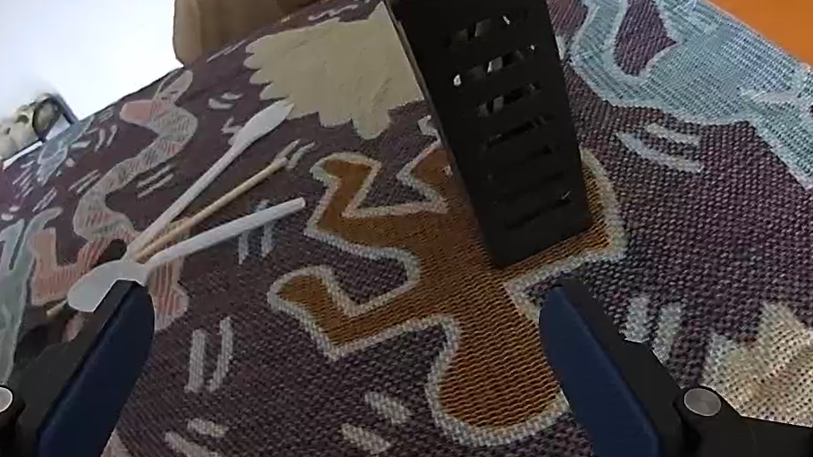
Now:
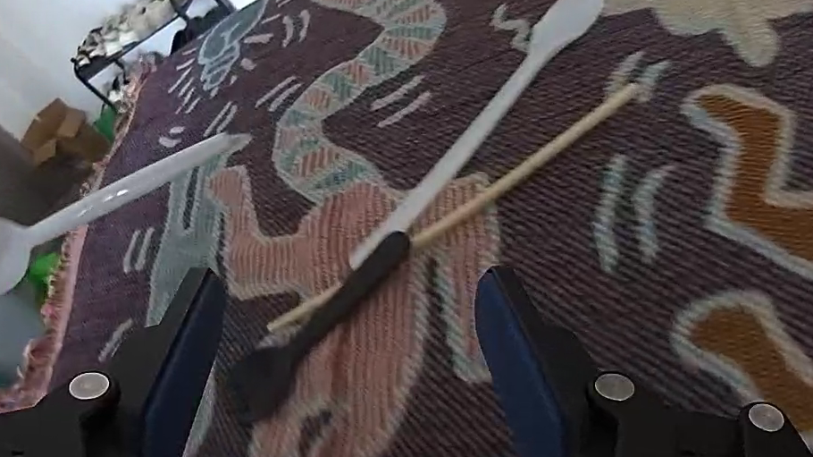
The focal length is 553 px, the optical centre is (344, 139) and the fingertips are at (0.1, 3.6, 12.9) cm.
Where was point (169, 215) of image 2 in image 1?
[1, 263]
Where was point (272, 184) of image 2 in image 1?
[69, 236]
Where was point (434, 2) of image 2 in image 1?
[193, 117]
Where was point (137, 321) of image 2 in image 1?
out of view
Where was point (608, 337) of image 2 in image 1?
[232, 298]
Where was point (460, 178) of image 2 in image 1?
[174, 221]
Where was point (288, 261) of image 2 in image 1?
[67, 279]
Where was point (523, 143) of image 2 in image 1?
[213, 198]
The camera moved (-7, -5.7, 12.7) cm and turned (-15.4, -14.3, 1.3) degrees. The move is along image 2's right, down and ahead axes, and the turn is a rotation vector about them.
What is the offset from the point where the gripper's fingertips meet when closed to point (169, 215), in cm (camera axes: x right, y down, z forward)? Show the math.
In image 1: (1, 263)
Lens distortion: too large to triangulate
Depth: about 35.3 cm
Right of the camera: about -11.7 cm
Down from the camera: about 5.1 cm
Offset = (right, down, depth) - fingertips = (-11.7, 5.1, 35.3) - (0.1, 3.6, 12.9) = (-11.8, 1.5, 22.4) cm
Is that point where the fingertips would close? no
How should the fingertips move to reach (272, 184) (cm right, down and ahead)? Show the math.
In image 1: (69, 236)
Lens distortion: too large to triangulate
Depth: about 30.6 cm
Right of the camera = (x - centre x) * depth / focal length = (272 - 344) * 30.6 / 553 = -4.0 cm
Down from the camera = (y - centre y) * depth / focal length = (184 - 139) * 30.6 / 553 = 2.5 cm
Offset = (right, down, depth) - fingertips = (-4.0, 2.5, 30.6) - (0.1, 3.6, 12.9) = (-4.1, -1.1, 17.7) cm
Is that point where the fingertips would close? no
